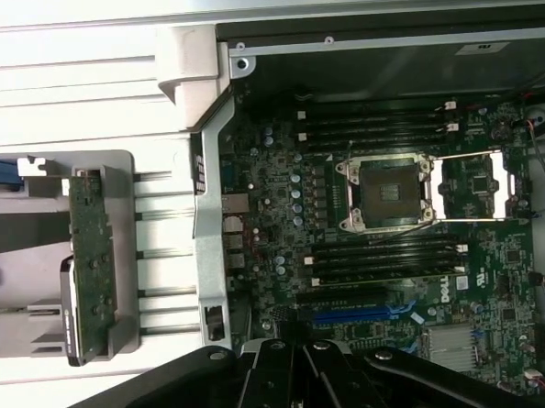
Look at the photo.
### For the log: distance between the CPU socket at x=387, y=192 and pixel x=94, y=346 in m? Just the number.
0.302

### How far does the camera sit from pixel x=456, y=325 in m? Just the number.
0.354

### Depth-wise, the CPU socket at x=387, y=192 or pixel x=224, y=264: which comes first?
pixel x=224, y=264

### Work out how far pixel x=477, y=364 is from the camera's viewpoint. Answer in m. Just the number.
0.356

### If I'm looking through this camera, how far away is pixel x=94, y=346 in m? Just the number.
0.309

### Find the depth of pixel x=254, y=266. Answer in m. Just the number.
0.342

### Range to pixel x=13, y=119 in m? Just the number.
0.367

